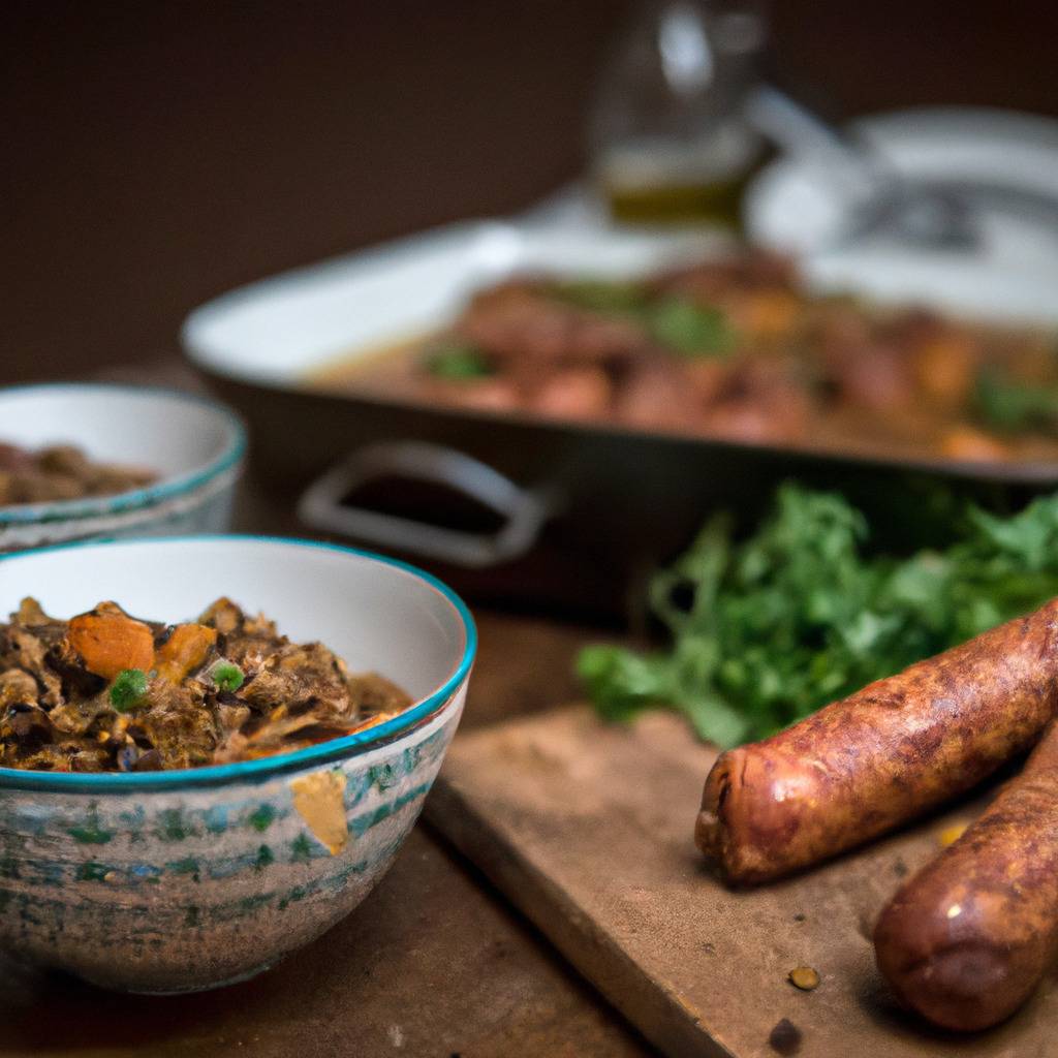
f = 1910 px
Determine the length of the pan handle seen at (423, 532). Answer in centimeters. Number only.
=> 8.6
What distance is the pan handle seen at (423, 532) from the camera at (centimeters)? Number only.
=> 69.2
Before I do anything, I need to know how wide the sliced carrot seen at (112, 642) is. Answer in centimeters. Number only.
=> 2.4
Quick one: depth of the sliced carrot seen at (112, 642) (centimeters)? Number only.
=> 50.4
